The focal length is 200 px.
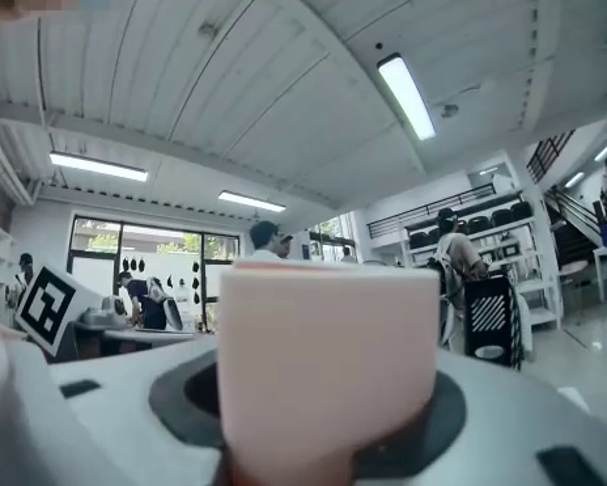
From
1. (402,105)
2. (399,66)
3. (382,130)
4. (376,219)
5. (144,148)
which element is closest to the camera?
(399,66)

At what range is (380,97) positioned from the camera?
152.3 cm

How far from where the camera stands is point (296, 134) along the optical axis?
219.7 cm

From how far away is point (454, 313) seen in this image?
143.0 centimetres

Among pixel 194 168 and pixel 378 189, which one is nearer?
pixel 194 168

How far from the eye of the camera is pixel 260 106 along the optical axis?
173.4cm

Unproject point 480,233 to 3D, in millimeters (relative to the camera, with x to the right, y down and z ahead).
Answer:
(2328, -106, 2068)

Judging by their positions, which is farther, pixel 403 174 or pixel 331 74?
pixel 403 174

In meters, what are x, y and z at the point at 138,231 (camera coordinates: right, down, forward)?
(-3.197, -0.208, 3.188)

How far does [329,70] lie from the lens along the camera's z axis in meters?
1.40

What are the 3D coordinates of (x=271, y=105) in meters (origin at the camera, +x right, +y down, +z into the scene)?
(-0.330, -1.385, 1.738)

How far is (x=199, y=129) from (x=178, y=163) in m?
0.52

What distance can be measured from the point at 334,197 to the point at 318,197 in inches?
15.34

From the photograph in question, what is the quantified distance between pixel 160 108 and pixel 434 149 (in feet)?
12.02

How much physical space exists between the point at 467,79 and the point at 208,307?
18.150 feet

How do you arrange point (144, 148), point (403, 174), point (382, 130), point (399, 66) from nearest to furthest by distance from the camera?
point (399, 66) → point (144, 148) → point (382, 130) → point (403, 174)

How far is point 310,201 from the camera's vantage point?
3675 mm

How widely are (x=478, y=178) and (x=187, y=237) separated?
919.1 centimetres

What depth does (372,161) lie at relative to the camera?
9.437 feet

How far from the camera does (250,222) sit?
15.871 feet

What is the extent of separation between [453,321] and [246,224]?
4.43 meters

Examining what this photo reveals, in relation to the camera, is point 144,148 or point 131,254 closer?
point 144,148

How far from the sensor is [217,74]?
4.244ft
